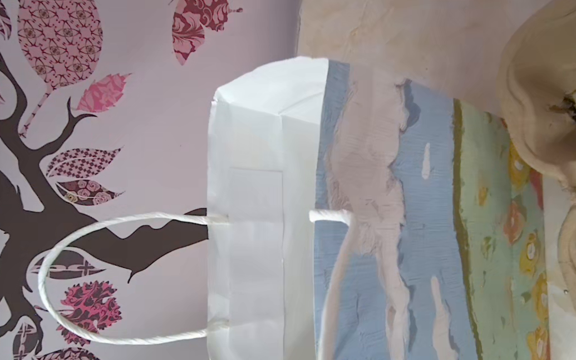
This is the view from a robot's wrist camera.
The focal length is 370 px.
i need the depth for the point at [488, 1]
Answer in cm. Estimated at 38.0 centimetres.
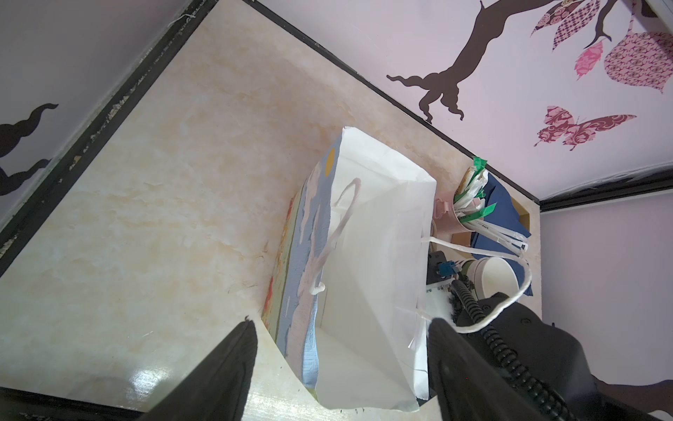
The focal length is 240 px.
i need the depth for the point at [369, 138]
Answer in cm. Estimated at 24.7 centimetres.
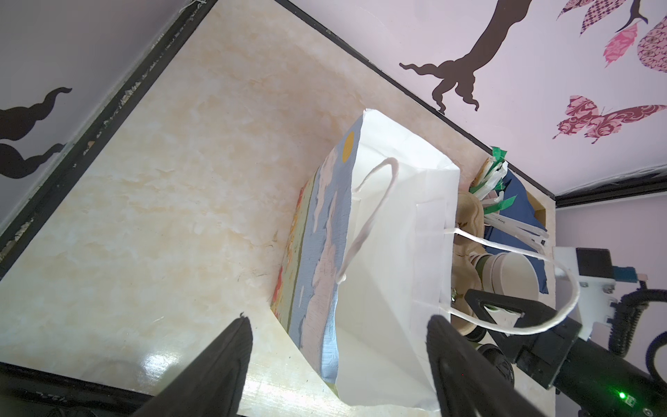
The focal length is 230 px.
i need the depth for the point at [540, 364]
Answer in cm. Estimated at 22.3 centimetres.
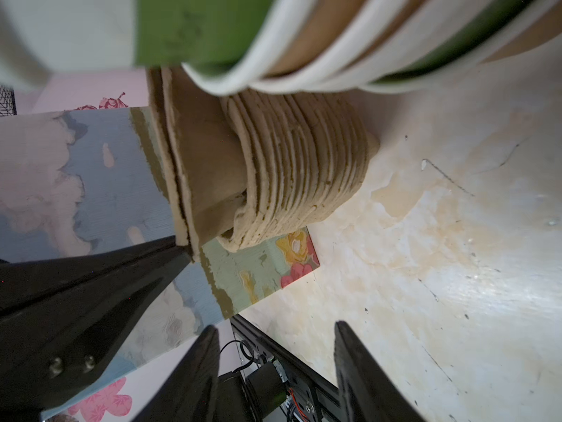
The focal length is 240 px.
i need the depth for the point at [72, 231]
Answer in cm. Estimated at 18.1 centimetres.
